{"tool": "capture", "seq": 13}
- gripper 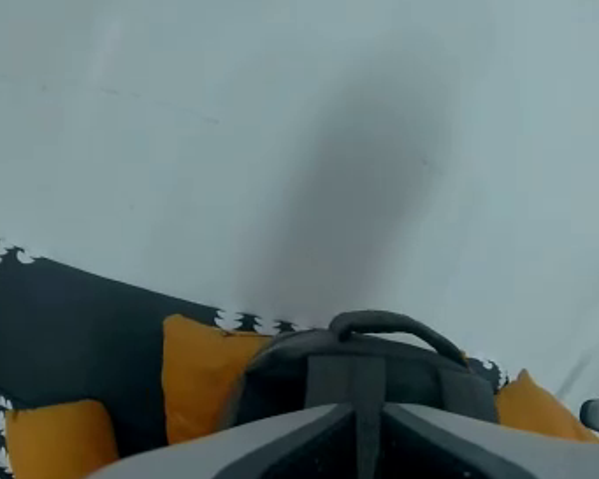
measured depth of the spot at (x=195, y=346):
351 millimetres
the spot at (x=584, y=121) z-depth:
421 millimetres
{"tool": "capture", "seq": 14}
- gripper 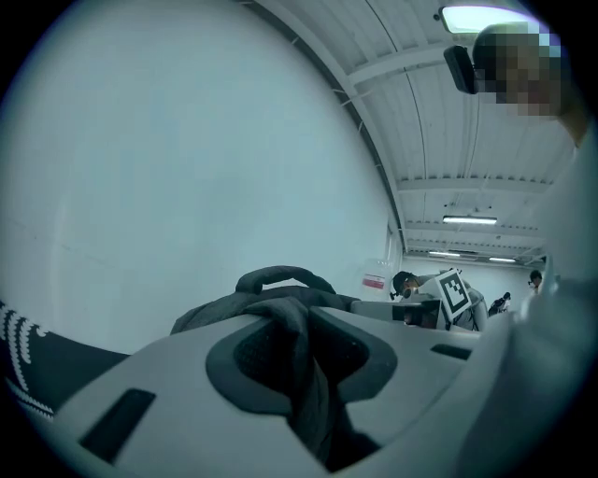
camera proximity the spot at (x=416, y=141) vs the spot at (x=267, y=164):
The spot at (x=267, y=164)
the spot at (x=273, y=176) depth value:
613 millimetres
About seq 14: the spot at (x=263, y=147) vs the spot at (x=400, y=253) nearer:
The spot at (x=263, y=147)
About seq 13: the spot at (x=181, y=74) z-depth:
381 millimetres
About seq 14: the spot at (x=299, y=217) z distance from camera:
747 millimetres
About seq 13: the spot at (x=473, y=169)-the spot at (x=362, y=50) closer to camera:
The spot at (x=362, y=50)
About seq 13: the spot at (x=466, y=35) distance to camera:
377 millimetres
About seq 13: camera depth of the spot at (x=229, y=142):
414 millimetres
